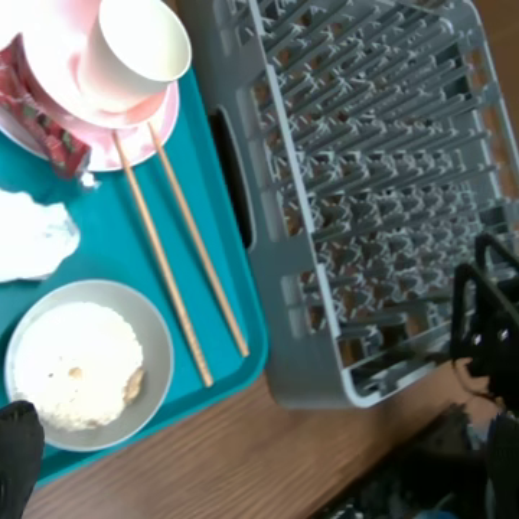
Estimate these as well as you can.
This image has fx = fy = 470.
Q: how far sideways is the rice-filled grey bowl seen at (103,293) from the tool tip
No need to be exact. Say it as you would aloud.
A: Thirteen centimetres to the left.
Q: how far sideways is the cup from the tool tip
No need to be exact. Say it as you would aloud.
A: Ten centimetres to the left.
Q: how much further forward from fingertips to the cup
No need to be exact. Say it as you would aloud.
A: Thirty-one centimetres.
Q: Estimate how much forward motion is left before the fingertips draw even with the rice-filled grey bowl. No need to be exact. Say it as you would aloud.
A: Twenty-five centimetres.
